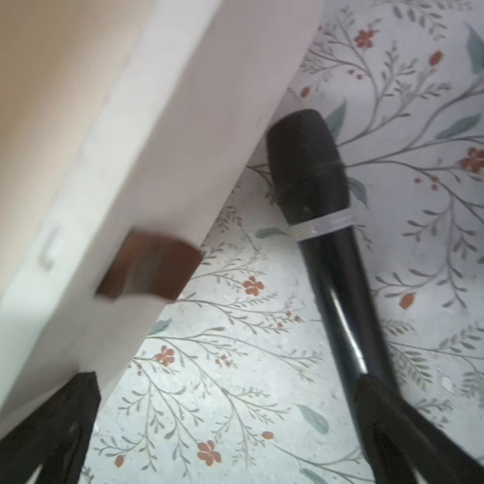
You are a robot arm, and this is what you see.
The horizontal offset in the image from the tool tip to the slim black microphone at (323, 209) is 5.6 centimeters to the right.
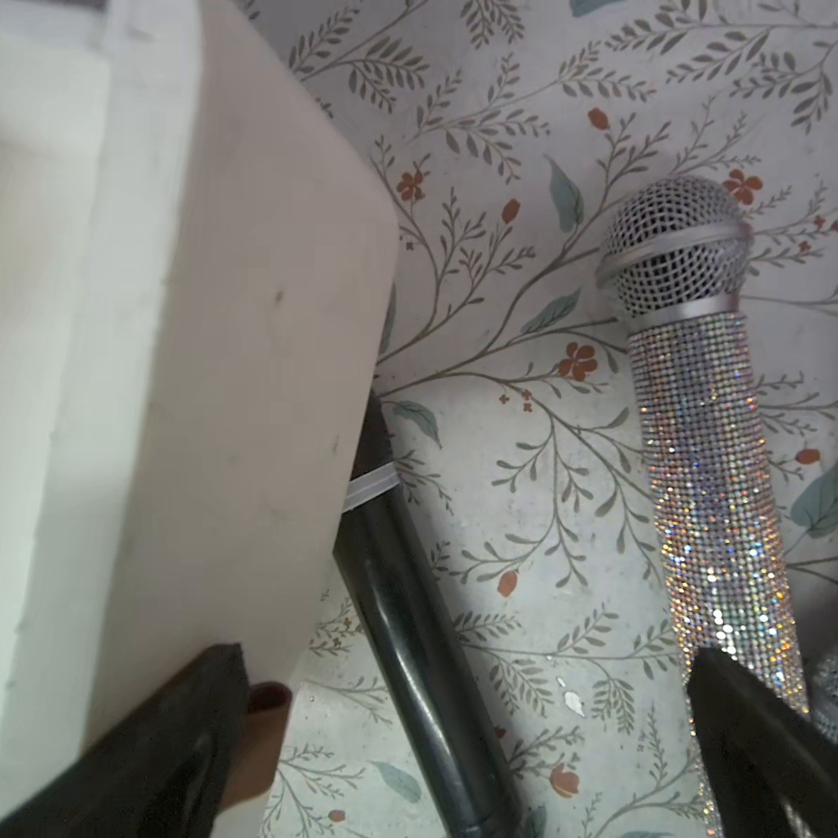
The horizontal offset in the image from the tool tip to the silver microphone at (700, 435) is 7.8 centimeters to the right.
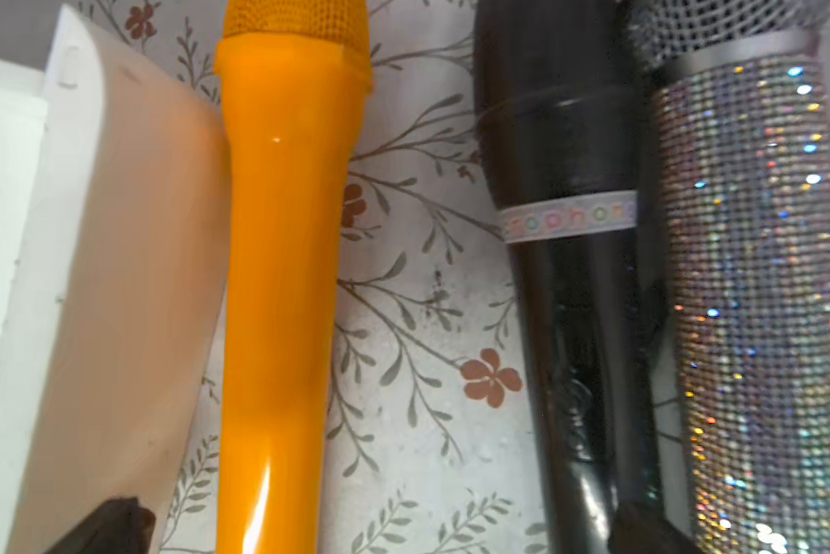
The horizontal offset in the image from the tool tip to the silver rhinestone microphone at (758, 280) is 9.8 centimeters to the right.
